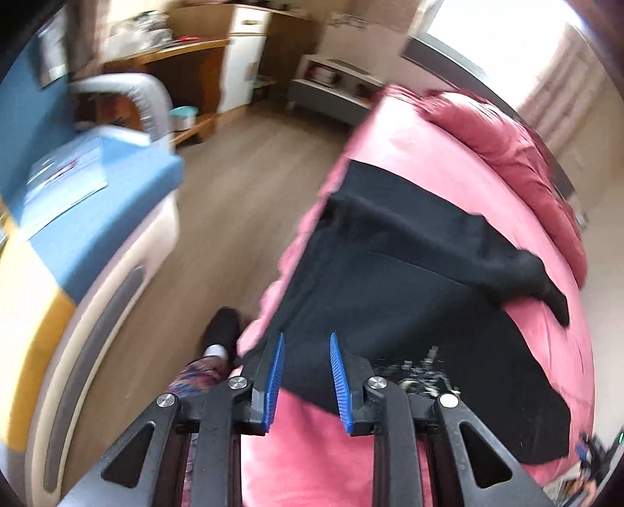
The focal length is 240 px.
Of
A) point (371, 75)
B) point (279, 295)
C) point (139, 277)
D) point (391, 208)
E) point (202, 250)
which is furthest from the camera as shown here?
point (371, 75)

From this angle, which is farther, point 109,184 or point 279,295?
point 109,184

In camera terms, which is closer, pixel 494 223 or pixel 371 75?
pixel 494 223

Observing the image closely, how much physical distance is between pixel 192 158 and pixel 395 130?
84.4 cm

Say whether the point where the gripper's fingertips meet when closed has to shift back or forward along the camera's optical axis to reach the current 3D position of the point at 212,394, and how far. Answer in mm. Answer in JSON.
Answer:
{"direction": "back", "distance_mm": 64}

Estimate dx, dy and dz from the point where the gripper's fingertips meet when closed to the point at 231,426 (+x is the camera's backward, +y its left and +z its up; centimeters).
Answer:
(7.6, 2.1, -0.8)

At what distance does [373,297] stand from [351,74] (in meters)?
1.627

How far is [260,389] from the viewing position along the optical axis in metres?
0.073

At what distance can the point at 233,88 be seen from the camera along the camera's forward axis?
96.0 cm

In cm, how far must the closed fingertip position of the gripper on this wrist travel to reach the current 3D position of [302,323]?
8.4

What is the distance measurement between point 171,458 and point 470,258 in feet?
1.228

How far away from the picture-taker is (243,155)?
3.313 feet

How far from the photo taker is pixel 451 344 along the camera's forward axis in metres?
0.238

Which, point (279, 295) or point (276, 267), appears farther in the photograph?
point (276, 267)

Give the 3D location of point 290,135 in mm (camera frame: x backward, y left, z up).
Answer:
(-1206, 95, 765)

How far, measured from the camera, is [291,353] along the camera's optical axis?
19.7cm

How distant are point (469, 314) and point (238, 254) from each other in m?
0.652

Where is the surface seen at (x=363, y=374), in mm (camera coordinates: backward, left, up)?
(-82, -21, -38)

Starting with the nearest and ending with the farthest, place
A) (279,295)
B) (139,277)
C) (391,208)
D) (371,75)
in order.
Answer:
(279,295) → (391,208) → (139,277) → (371,75)

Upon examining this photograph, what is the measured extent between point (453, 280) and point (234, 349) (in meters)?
0.483

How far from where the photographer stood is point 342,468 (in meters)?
0.150

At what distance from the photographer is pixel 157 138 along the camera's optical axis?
0.423 metres

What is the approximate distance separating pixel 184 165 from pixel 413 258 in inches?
39.20

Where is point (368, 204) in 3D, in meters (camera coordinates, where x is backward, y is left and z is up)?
(-0.309, -0.082, 0.091)

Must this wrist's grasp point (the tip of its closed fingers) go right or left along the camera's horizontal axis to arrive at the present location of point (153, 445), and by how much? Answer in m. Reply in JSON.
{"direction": "left", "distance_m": 0.041}

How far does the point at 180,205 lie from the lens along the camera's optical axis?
30.33 inches

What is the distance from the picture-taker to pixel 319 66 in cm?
114.8
